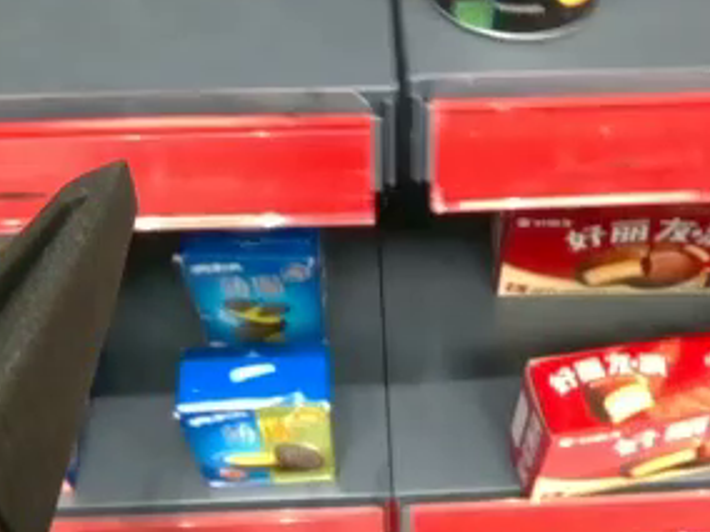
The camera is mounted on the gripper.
Operator: does point (258, 495) exceed 0.3m in distance from the camera
Robot: Yes
Operator: Distance from camera to point (583, 298) minus distance to point (631, 423): what is it?
Robot: 0.179m
Operator: Point (41, 28) is how far from the camera?
Robot: 0.305m
